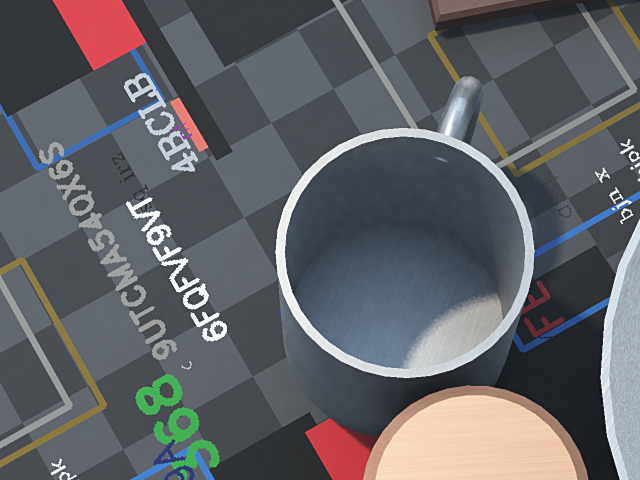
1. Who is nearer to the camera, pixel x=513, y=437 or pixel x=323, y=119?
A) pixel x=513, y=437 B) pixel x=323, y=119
A)
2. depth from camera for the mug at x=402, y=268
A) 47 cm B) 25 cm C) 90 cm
C)
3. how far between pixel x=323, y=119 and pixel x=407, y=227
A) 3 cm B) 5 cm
B)
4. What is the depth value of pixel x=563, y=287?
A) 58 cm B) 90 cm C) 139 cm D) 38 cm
B)
